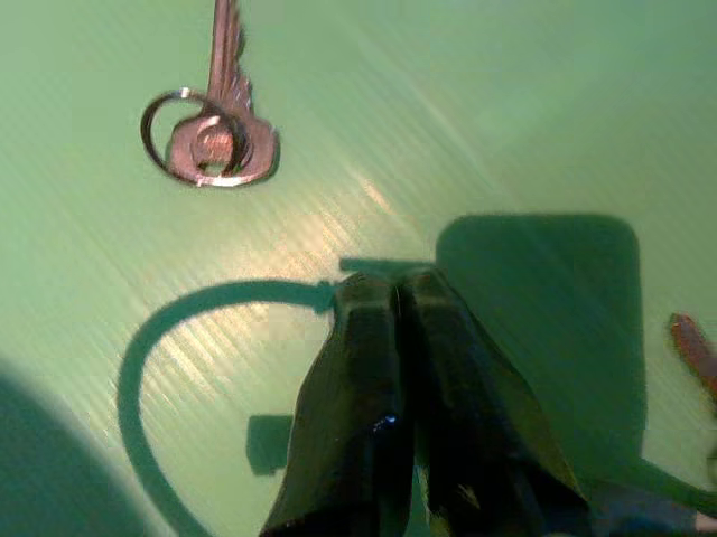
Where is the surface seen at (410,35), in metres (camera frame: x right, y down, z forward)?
(0.014, -0.062, 0.121)

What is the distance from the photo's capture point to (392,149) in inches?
4.78

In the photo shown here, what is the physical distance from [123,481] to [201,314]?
4.8 cm

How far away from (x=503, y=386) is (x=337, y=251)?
6.5 centimetres

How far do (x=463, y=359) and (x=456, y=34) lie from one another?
0.307 feet

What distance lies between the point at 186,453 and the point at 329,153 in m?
0.087

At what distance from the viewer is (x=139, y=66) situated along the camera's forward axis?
123mm

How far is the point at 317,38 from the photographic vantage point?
122 mm

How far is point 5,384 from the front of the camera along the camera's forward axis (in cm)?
12.1

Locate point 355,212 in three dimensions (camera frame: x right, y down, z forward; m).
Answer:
(-0.001, -0.014, 0.121)

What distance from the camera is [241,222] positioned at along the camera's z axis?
0.121 m

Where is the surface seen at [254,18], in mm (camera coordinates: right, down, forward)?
(-28, -67, 122)

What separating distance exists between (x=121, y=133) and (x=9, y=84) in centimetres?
3.6

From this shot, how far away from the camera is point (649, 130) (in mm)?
116

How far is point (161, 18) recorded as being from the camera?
122mm

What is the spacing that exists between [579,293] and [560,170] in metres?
0.032

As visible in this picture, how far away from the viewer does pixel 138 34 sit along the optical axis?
0.123 metres

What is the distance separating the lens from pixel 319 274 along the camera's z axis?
12.0cm
